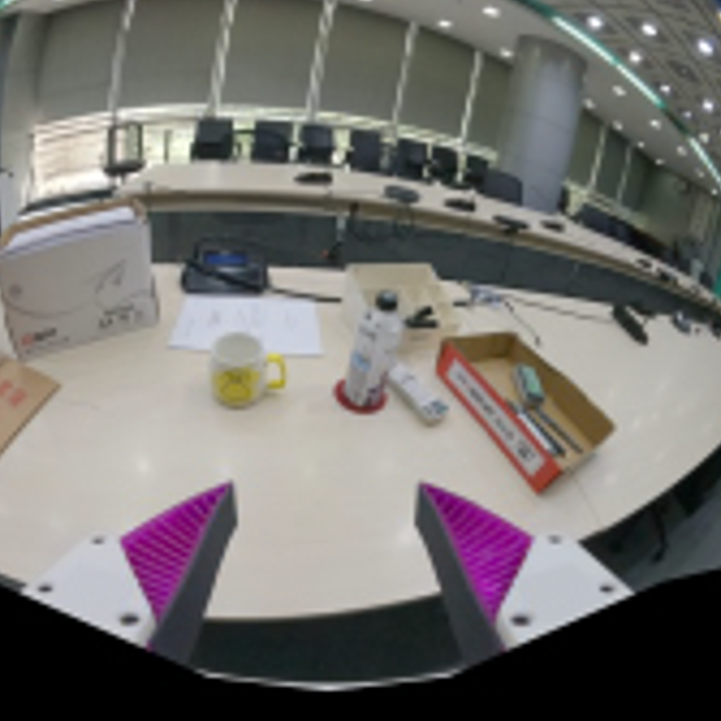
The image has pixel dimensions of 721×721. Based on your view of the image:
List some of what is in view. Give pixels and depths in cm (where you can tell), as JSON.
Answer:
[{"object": "yellow mug", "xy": [243, 373], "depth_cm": 52.8}, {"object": "water bottle", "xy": [369, 347]}, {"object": "table", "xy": [148, 429], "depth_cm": 48.6}]

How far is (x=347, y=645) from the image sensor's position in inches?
40.52

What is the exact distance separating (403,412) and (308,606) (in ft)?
1.188

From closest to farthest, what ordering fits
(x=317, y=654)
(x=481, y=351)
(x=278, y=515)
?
(x=278, y=515)
(x=481, y=351)
(x=317, y=654)

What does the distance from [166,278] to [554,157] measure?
4728 mm

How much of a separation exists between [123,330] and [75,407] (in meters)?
0.211

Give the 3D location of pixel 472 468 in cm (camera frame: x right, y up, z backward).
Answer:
(17.8, -17.0, -56.0)

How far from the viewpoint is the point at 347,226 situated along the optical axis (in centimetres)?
226.9

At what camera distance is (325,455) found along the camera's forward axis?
53.1cm

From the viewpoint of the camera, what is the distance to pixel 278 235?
2.245 m

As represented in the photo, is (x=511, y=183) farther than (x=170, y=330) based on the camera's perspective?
Yes

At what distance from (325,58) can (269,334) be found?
5280 millimetres

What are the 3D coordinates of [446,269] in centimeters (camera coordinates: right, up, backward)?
(59.2, 60.8, -246.7)

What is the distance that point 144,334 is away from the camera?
64.9 cm

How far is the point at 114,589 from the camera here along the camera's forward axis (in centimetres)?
6.4

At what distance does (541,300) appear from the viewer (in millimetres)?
1215

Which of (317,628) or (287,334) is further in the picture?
(317,628)

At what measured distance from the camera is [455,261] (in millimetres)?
2449
